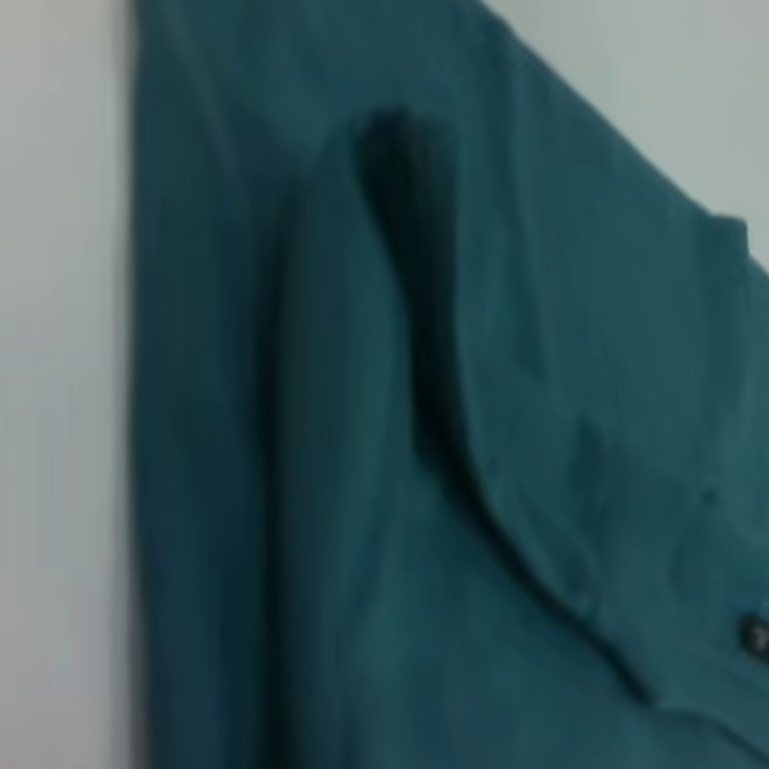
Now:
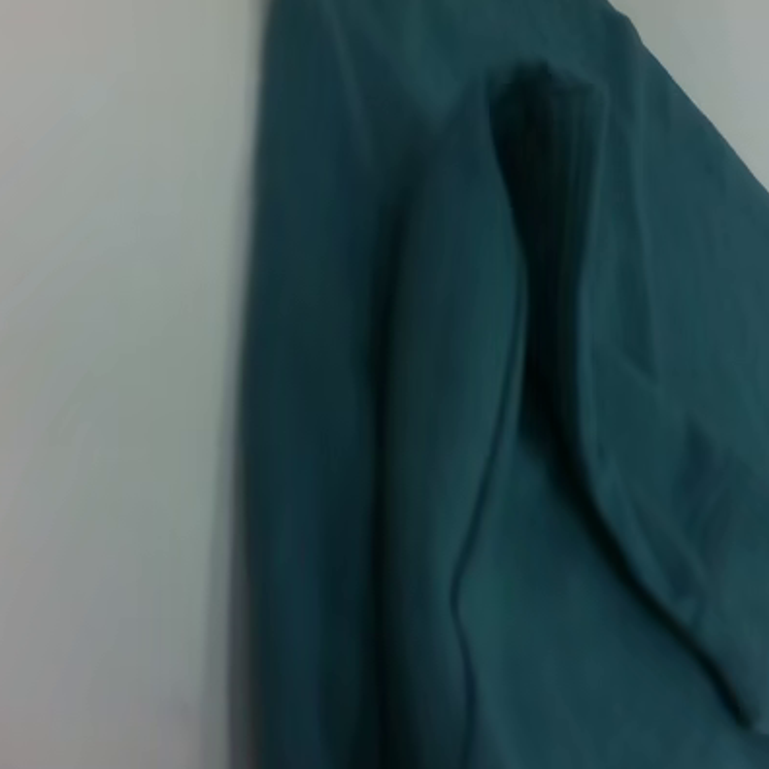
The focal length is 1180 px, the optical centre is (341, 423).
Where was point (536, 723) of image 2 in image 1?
[441, 733]
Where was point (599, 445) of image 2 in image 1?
[488, 458]
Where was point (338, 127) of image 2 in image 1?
[210, 181]
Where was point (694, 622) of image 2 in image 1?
[591, 614]
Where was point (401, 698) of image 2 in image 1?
[302, 733]
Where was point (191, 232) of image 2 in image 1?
[67, 309]
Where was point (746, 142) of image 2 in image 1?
[633, 122]
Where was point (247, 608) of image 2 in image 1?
[148, 669]
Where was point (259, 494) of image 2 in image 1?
[152, 557]
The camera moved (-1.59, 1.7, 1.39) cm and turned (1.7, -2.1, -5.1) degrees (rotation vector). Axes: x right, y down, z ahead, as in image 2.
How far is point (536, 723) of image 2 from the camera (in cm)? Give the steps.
In image 1: (441, 733)
Lens distortion: small
Corrected for the turn = (441, 733) rotated by (-1.7, 2.1, 5.1) degrees = (456, 782)
Shift in x = 456 − 536 = -80 px
Pixels from centre = 456 − 341 = 115 px
Depth = (focal length × move right − pixels from centre × move ahead) ÷ shift = (1180 × (-1.59) − 115 × 1.39) ÷ (-80) = (-1876.2 − 159.85) ÷ (-80) = -2036.05 ÷ (-80) = 25.5 cm
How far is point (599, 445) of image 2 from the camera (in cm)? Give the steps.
In image 1: (488, 458)
Lens distortion: small
Corrected for the turn = (488, 458) rotated by (-1.7, 2.1, 5.1) degrees = (527, 508)
Shift in x = 527 − 599 = -72 px
Pixels from centre = 527 − 341 = 186 px
Depth = (focal length × move right − pixels from centre × move ahead) ÷ shift = (1180 × (-1.59) − 186 × 1.39) ÷ (-72) = (-1876.2 − 258.54) ÷ (-72) = -2134.74 ÷ (-72) = 29.6 cm
